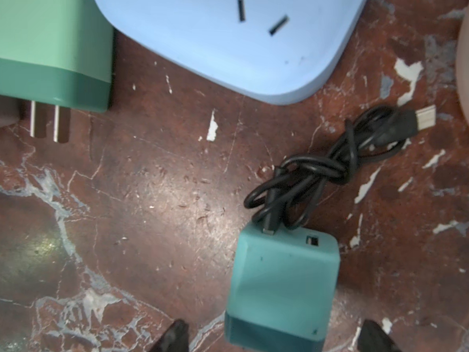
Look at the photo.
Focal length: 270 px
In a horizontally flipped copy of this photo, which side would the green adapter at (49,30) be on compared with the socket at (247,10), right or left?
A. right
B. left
A
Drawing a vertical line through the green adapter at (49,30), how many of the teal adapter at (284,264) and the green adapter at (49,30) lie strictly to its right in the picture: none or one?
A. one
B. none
A
